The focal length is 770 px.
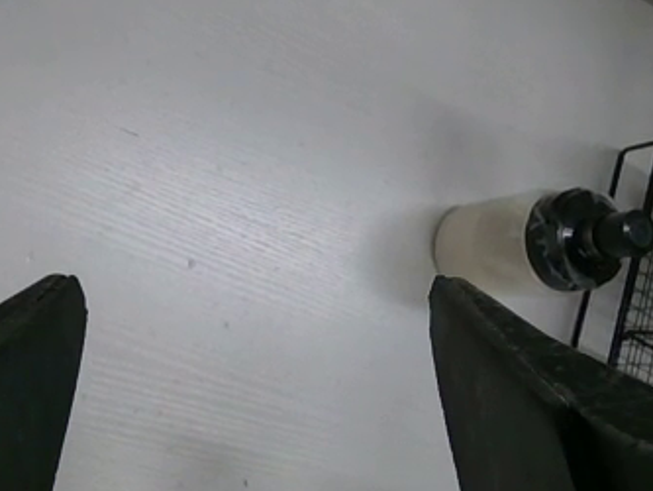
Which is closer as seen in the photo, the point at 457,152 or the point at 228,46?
the point at 228,46

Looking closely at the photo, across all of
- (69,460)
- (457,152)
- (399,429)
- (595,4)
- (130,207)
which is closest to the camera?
(69,460)

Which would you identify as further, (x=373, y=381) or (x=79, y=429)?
(x=373, y=381)

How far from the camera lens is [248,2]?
466 mm

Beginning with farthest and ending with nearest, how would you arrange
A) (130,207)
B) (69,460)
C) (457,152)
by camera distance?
1. (457,152)
2. (130,207)
3. (69,460)

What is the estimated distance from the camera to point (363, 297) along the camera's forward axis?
48.8cm

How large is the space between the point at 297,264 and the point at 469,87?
18.7cm

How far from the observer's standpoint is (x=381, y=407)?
1.596 feet

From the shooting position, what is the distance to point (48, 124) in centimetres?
40.3

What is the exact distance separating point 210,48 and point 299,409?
0.726 ft

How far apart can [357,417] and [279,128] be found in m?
0.18

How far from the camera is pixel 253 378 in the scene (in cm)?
44.8

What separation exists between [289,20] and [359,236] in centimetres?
14.4

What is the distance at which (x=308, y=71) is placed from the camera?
1.583 ft

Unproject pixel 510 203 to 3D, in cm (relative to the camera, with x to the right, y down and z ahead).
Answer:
(10.9, -2.6, 46.4)

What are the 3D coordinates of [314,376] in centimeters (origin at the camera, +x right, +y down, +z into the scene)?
(-0.8, 7.8, 46.7)

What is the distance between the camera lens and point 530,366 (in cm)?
9.8

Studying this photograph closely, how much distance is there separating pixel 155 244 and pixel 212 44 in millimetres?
126

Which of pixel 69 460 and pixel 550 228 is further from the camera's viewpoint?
pixel 550 228

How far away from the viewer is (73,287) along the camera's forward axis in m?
0.14

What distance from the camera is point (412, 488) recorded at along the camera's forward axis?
49.3 cm

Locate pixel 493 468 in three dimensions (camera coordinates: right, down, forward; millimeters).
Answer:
(22, 30, 107)

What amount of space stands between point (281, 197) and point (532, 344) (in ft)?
1.21
